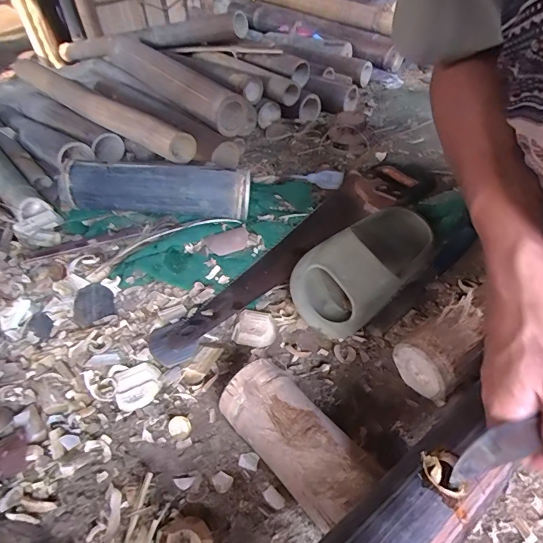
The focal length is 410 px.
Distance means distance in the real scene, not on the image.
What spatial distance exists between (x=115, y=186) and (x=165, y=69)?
452 mm

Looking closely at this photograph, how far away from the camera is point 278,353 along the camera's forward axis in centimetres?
47.4

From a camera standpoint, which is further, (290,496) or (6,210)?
(6,210)

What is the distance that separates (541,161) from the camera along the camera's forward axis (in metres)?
0.230

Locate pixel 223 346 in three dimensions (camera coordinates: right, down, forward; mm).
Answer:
(-55, 86, 477)

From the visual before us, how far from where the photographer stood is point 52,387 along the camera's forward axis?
1.468ft

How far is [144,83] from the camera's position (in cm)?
94.1

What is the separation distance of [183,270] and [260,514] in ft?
0.996

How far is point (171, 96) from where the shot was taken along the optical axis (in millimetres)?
871

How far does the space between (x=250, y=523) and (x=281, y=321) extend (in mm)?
217

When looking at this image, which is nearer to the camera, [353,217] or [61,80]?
[353,217]

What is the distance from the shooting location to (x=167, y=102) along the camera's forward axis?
0.857 metres

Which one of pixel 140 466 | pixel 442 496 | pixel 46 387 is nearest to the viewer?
pixel 442 496

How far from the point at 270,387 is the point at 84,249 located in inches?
12.99

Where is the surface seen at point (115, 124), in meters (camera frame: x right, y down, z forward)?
(-0.262, -0.248, 0.695)

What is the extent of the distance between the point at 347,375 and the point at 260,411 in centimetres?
11.9

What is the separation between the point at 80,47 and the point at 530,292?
4.036 feet

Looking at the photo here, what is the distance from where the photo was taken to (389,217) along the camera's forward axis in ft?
1.841

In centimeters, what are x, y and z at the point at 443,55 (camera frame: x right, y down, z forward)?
(12.7, -15.9, 30.3)

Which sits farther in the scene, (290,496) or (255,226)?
(255,226)

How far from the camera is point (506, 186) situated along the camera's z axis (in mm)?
278

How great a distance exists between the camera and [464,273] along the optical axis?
55.0 cm

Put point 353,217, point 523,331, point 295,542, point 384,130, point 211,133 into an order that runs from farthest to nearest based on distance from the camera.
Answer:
point 384,130 → point 211,133 → point 353,217 → point 295,542 → point 523,331
